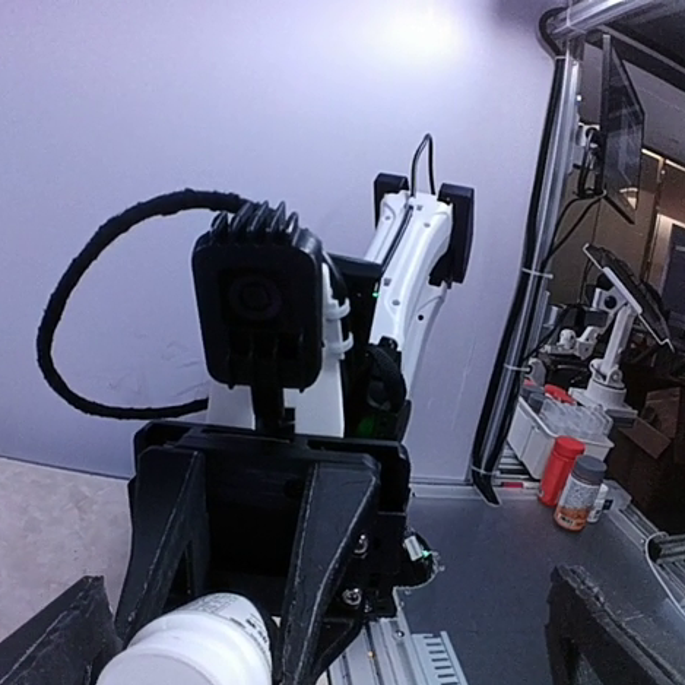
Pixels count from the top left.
how much do we translate the arm in the plane normal to the approach direction to target the white bottle located at (203, 650)
Measure in inches. Number only. Use signs: + is right and up.
Answer: (-0.9, +0.0)
